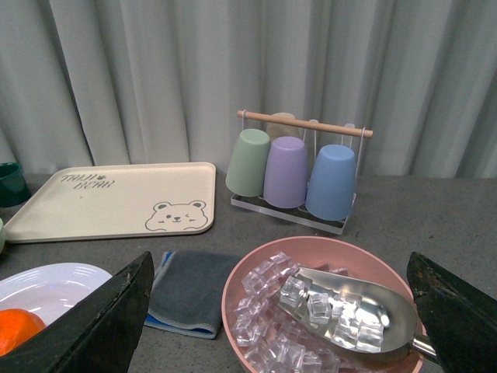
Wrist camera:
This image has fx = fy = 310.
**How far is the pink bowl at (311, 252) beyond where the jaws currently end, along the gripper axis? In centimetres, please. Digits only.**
23.0

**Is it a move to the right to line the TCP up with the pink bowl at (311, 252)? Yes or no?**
Yes.

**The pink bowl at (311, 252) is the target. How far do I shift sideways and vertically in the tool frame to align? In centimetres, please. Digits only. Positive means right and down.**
(7.2, 19.9)

